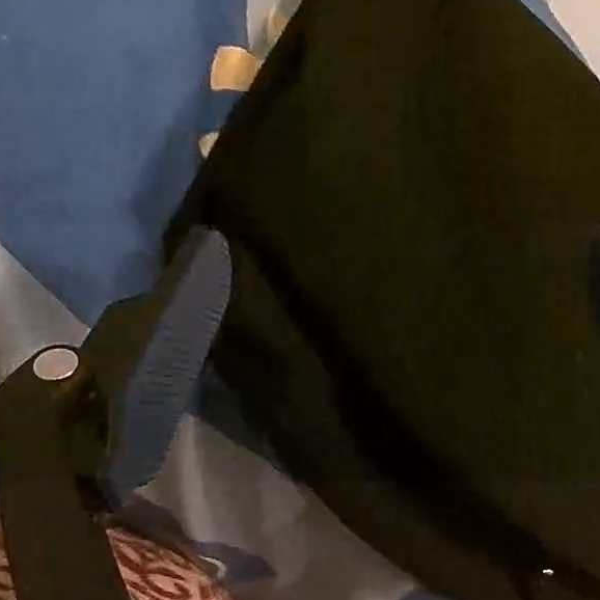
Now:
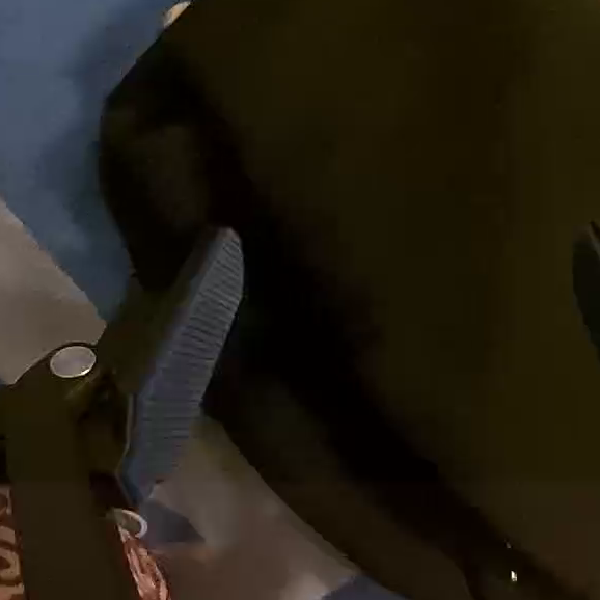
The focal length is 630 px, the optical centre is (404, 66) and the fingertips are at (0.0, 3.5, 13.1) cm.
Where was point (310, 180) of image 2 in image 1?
[341, 278]
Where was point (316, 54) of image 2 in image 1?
[332, 167]
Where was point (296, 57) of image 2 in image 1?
[316, 173]
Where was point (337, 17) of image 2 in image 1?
[345, 130]
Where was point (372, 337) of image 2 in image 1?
[406, 384]
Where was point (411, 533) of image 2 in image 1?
[452, 549]
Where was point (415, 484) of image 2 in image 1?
[451, 510]
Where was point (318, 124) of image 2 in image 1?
[341, 228]
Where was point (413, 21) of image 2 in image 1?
[408, 120]
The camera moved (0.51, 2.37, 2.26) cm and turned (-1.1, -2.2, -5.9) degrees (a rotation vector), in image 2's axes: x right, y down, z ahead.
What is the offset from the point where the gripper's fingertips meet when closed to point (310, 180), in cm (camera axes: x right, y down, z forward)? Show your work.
In image 1: (341, 278)
Lens distortion: too large to triangulate
Estimated depth ≈ 13.6 cm
Right of the camera = (x − centre x) × depth / focal length = (310 − 404) × 13.6 / 630 = -2.0 cm
Down from the camera = (y − centre y) × depth / focal length = (180 − 66) × 13.6 / 630 = 2.5 cm
From the fingertips = (right, down, depth) − fingertips = (-2.0, 2.5, 13.6) − (0.0, 3.5, 13.1) = (-2.0, -1.0, 0.5) cm
Between the fingers? maybe
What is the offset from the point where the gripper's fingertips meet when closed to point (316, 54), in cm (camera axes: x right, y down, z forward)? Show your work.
In image 1: (332, 167)
Lens distortion: small
Corrected for the turn = (332, 167) rotated by (1.1, 2.2, 5.9) degrees = (347, 148)
Disparity in y = 148 − 54 = 94 px
Pixels from centre = 148 − 66 = 82 px
Depth = (focal length × move down − pixels from centre × move ahead) / disparity = (630 × 2.37 − 82 × 2.26) / 94 = (1493.1 − 185.32) / 94 = 1307.78 / 94 = 13.9 cm
Right of the camera = (x − centre x) × depth / focal length = (316 − 404) × 13.9 / 630 = -1.9 cm
Down from the camera = (y − centre y) × depth / focal length = (54 − 66) × 13.9 / 630 = -0.3 cm
From the fingertips = (right, down, depth) − fingertips = (-1.9, -0.3, 13.9) − (0.0, 3.5, 13.1) = (-1.9, -3.8, 0.8) cm
Between the fingers? no
